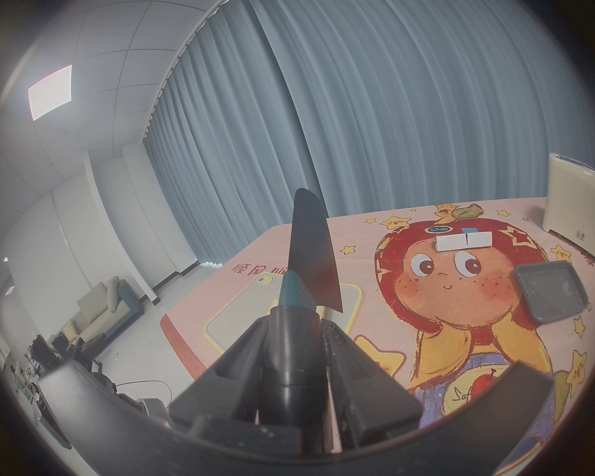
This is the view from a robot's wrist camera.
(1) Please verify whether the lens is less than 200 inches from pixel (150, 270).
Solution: yes
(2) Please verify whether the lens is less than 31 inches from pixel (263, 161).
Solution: no
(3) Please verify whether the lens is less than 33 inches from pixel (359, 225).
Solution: yes
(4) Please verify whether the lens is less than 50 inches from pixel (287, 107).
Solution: yes
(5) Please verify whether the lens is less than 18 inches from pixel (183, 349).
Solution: yes
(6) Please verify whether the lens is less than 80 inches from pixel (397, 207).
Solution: yes
